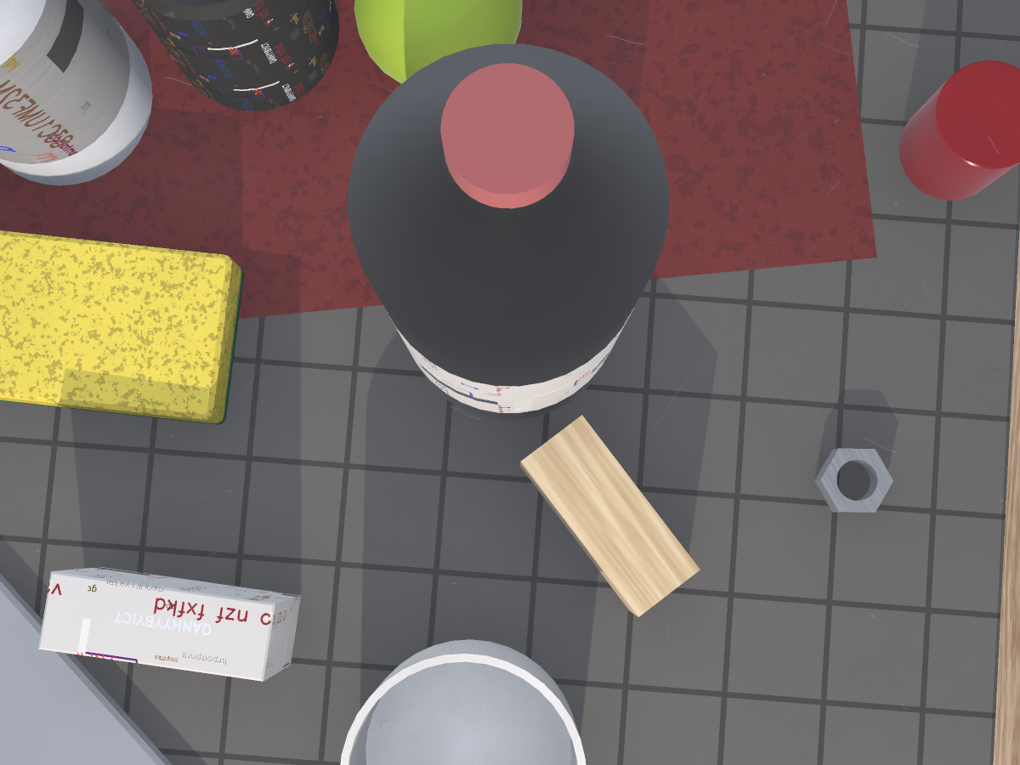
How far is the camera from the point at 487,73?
1.180 ft

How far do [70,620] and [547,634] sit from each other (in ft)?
0.626

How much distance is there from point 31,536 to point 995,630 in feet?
1.308

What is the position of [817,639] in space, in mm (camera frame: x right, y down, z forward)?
(126, 105, 656)

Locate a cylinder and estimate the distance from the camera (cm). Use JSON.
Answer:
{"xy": [965, 132], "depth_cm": 61.4}

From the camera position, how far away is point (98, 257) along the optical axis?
63.8cm

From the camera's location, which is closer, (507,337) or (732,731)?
(507,337)

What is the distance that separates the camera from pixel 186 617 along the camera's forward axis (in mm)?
585

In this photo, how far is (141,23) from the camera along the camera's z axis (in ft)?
2.231

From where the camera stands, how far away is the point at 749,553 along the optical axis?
2.162ft

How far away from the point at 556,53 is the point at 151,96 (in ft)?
0.953

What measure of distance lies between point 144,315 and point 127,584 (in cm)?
11.2

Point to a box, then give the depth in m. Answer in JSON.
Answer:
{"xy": [170, 622], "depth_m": 0.585}

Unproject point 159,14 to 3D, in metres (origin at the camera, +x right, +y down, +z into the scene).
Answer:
(-0.121, -0.127, 0.553)

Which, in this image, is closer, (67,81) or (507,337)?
(507,337)

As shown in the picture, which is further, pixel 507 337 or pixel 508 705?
pixel 508 705

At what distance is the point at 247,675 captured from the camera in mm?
583

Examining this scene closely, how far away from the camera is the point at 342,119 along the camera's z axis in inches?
26.61

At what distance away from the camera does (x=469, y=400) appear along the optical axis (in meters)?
0.598
